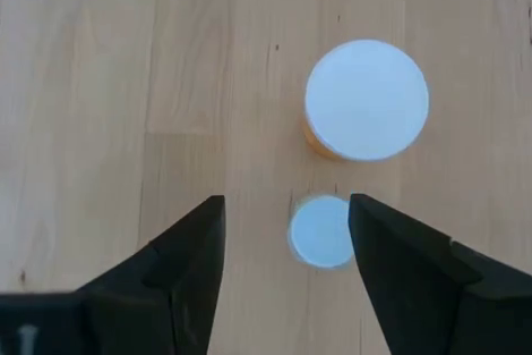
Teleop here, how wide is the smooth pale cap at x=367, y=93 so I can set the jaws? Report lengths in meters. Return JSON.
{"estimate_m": 0.043}

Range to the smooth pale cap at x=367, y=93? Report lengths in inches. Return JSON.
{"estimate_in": 5.2}

